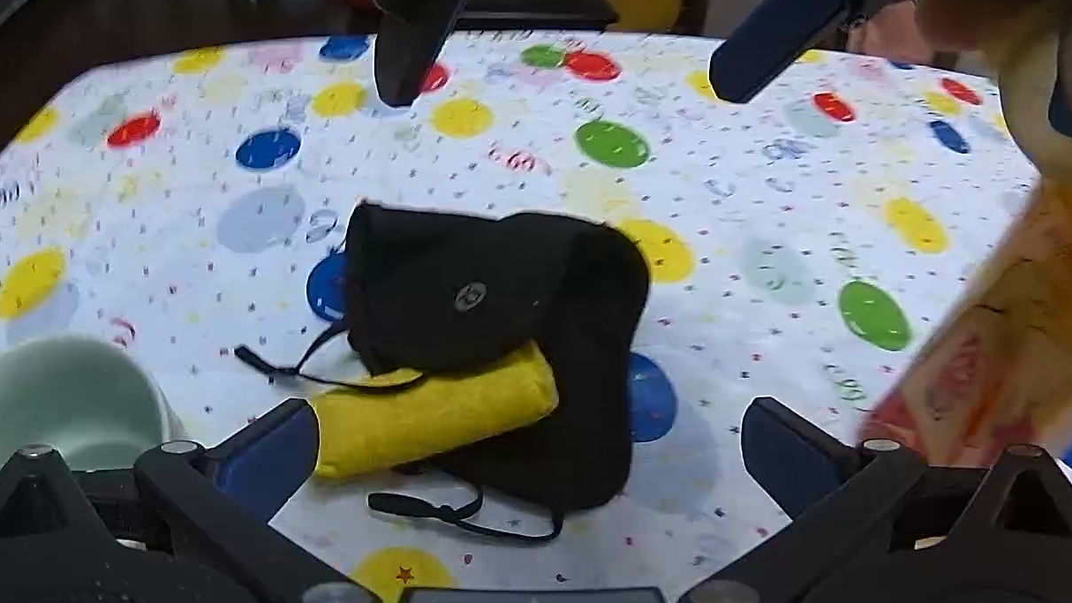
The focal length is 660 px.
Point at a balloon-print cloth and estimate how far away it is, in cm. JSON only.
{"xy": [172, 210], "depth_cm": 31.6}
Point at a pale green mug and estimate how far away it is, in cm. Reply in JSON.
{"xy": [74, 393], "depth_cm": 16.6}
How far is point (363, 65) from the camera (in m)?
0.447
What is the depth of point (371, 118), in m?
0.395
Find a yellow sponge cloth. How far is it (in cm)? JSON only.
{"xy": [363, 429], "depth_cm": 20.7}
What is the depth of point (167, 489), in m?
0.074
